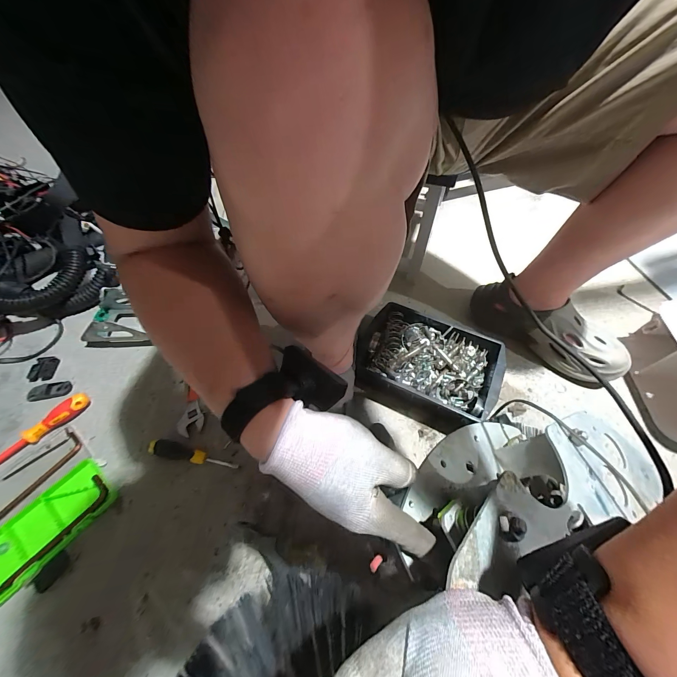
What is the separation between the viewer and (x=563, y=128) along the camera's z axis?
37.1 cm

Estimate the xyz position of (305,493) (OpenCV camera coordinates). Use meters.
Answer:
(-0.025, 0.115, 0.223)

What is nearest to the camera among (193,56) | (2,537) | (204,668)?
(193,56)

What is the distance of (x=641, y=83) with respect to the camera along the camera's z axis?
316mm

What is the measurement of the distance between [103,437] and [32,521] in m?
0.143

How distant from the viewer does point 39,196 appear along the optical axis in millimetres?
768

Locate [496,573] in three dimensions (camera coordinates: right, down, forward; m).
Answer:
(0.100, 0.149, 0.190)

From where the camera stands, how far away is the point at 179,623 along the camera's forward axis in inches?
16.48

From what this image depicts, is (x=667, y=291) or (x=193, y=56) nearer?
(x=193, y=56)

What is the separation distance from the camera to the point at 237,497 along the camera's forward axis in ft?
1.674

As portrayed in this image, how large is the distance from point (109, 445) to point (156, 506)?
157 millimetres

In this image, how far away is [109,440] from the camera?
0.554 m

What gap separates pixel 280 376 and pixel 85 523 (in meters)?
0.490

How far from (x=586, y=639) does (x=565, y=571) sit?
24 mm

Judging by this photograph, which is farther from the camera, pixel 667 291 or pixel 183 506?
pixel 667 291

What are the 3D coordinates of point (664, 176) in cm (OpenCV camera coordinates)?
(39.7, -19.7, 36.4)

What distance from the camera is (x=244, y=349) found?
253 millimetres

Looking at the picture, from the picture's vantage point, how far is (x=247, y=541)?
0.466m

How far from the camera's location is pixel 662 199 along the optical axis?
373 mm

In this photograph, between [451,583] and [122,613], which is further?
[122,613]

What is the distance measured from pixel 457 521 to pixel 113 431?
2.008ft

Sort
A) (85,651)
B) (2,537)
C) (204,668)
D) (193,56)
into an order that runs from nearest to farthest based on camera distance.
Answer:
(193,56)
(204,668)
(85,651)
(2,537)

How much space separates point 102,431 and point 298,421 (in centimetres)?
54.9
